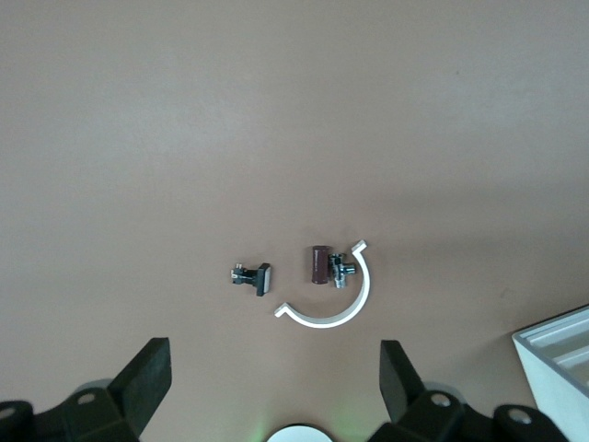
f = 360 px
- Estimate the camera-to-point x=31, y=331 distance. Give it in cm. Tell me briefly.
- In this image, the depth of point x=31, y=331 is roughly 65.3 cm.
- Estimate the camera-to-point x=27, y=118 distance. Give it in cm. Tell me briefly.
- In this image, the depth of point x=27, y=118 is roughly 57.9 cm.
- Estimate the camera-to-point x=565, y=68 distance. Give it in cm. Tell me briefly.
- In this image, the depth of point x=565, y=68 is roughly 55.2 cm.
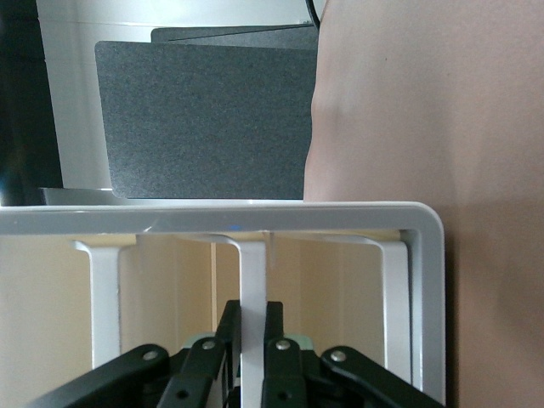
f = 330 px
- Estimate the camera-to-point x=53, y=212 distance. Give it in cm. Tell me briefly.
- In this image, the depth of point x=53, y=212 is roughly 13.9 cm.
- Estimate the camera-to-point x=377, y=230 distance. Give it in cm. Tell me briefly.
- In this image, the depth of point x=377, y=230 is roughly 15.6 cm.
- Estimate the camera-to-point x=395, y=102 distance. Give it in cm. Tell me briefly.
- In this image, the depth of point x=395, y=102 is roughly 22.0 cm.
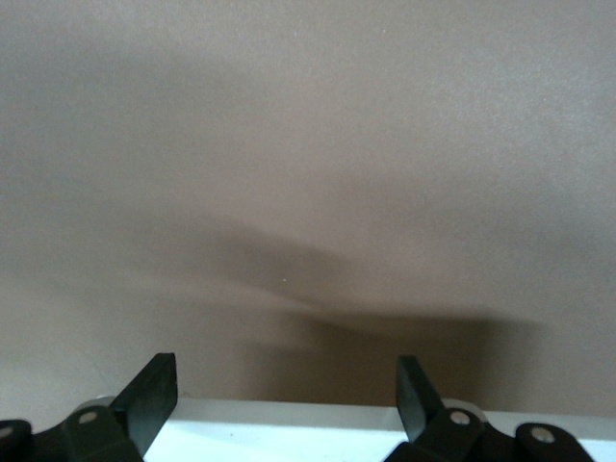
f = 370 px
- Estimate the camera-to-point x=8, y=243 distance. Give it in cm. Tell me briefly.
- In this image, the depth of point x=8, y=243 is roughly 21.7 cm.
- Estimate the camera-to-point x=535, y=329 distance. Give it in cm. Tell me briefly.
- In this image, the depth of point x=535, y=329 is roughly 21.7 cm.
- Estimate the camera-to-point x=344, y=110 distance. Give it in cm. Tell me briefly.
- In this image, the depth of point x=344, y=110 is roughly 18.1 cm.
